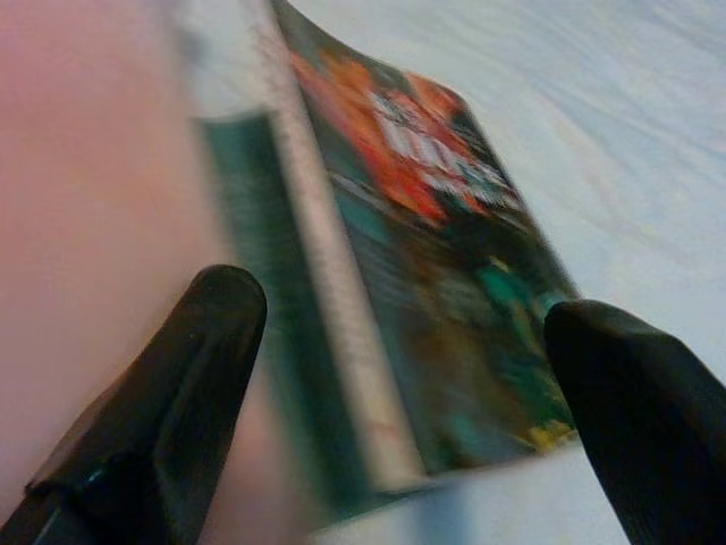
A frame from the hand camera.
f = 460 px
Q: When you look at this photo, can you tell me which of the two, the spot at pixel (x=555, y=208) or the spot at pixel (x=104, y=401), is positioned farther away from the camera that took it?
A: the spot at pixel (x=555, y=208)
Q: From where the camera sits, does the spot at pixel (x=371, y=320) lie nearer than the spot at pixel (x=659, y=437)? Reply YES or NO.
A: NO
Q: How far is the spot at pixel (x=339, y=200) from where the picture was taken?
A: 0.146 m
Q: Say whether the spot at pixel (x=501, y=286) sits closer to the lens than the spot at pixel (x=693, y=261) does. Reply YES or NO.
A: YES
